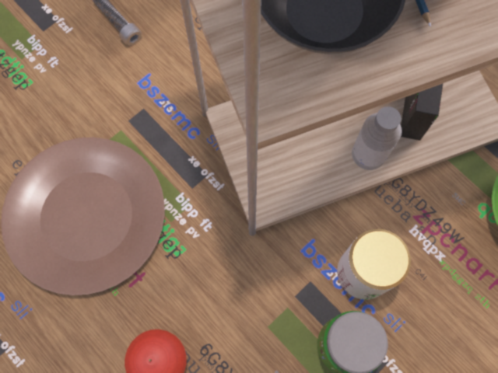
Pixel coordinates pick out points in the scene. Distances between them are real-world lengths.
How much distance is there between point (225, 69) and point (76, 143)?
1.299ft

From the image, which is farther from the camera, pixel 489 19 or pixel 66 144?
pixel 66 144

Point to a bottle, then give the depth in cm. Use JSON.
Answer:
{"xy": [377, 138], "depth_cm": 73.3}

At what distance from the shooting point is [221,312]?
782mm

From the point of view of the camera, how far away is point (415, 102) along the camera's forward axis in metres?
0.769

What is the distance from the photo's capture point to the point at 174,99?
878 millimetres

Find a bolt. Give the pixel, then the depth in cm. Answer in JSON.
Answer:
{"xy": [120, 22], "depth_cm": 89.0}

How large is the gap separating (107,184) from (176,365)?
11.04 inches

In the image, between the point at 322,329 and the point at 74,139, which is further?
the point at 74,139

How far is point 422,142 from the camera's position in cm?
83.7

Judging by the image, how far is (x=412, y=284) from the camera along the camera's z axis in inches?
31.20

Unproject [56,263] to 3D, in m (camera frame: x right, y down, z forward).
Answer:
(-0.265, 0.105, 0.796)

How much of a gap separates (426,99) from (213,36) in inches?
13.89

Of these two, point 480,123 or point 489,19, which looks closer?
point 489,19

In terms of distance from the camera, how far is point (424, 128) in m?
0.797

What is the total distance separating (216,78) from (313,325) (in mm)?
393

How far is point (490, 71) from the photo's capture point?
0.889 m

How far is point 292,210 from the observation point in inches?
31.79

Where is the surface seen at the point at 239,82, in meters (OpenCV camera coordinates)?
(-0.009, -0.092, 0.513)
